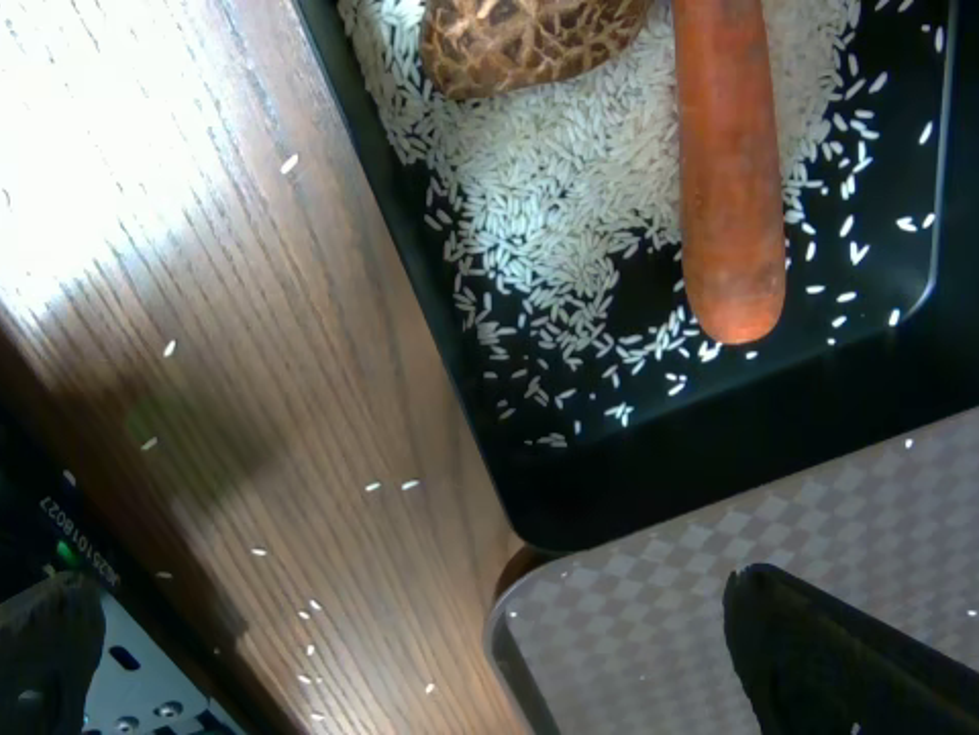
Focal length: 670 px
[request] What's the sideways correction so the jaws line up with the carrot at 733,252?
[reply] 9.2 cm to the right
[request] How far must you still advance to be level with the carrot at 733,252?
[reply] approx. 11.5 cm
